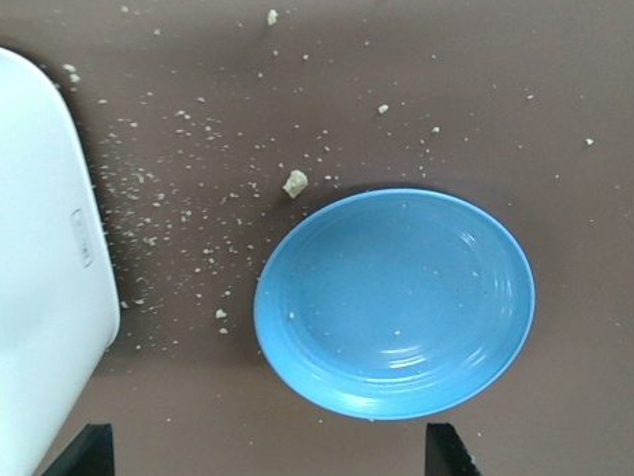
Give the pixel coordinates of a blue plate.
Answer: (395, 304)
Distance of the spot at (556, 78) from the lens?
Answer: about 0.325 m
